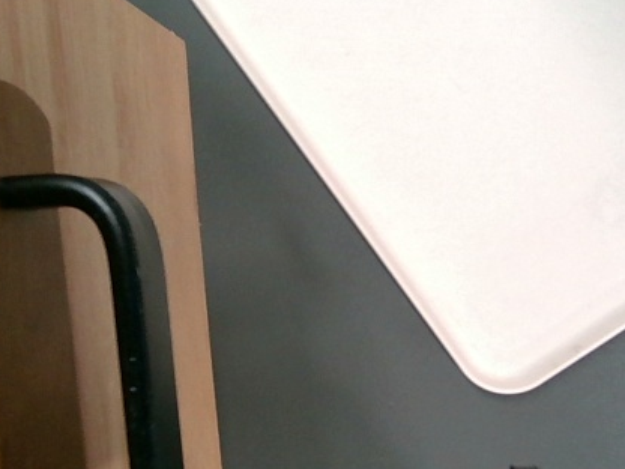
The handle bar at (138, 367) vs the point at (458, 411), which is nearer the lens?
handle bar at (138, 367)
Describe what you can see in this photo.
A pale, pinkish-white tray-like object with a raised rim lies at an angle on a dark grey surface, running out of view at the top and right. On the left is part of a light brown wooden object with a curved black handle. There is bare grey surface between the two.
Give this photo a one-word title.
Tabletop
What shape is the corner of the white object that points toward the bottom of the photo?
A rounded right angle
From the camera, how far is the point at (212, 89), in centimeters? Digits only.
41.3
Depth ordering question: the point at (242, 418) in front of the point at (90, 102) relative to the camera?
no
